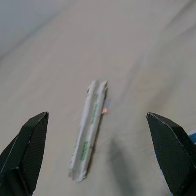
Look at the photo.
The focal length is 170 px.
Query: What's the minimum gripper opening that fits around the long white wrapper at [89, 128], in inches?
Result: 0.9
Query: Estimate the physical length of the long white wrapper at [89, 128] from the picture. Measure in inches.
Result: 5.7
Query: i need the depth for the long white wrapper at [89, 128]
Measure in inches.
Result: 8.5
